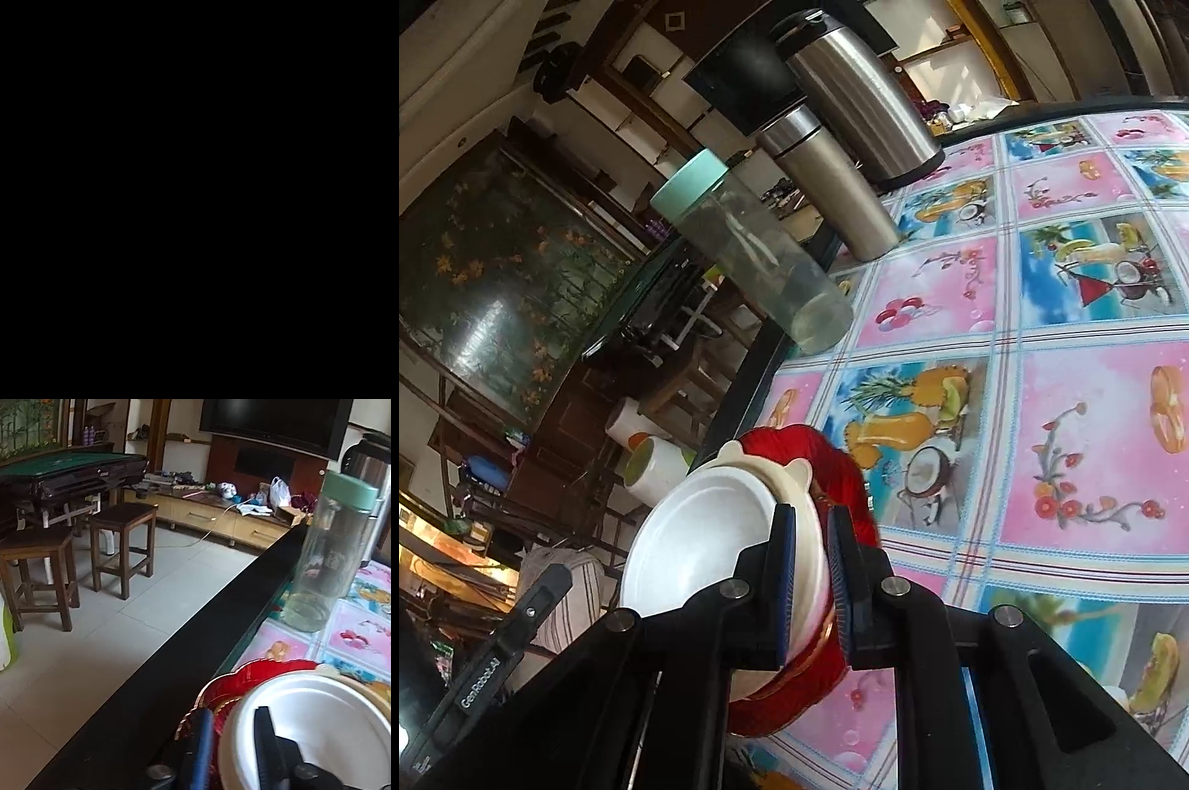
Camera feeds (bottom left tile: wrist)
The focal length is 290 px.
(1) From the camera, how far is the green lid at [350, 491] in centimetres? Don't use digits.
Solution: Twenty-seven centimetres
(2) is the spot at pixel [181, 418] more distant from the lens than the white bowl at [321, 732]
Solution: Yes
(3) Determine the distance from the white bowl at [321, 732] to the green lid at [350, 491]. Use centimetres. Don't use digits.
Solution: Twenty-five centimetres
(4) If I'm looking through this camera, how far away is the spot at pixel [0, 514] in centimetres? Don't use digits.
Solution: One hundred seventy-five centimetres
